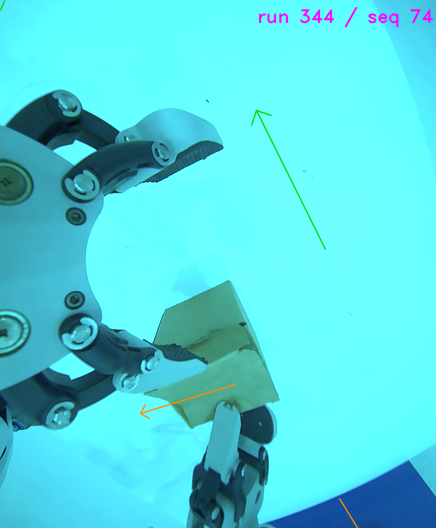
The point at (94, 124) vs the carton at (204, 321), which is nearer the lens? The point at (94, 124)
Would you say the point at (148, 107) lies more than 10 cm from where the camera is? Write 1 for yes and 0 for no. 1
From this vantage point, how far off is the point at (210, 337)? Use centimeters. 14.9 cm
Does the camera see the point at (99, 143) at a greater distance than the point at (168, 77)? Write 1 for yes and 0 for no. 0
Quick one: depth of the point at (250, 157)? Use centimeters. 18.5 cm
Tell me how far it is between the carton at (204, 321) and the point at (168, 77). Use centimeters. 21.3 cm
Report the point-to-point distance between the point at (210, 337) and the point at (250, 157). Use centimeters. 16.4 cm
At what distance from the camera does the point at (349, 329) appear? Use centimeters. 24.3 cm
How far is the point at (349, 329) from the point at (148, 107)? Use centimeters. 33.0 cm
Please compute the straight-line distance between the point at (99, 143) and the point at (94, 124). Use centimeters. 0.7 cm
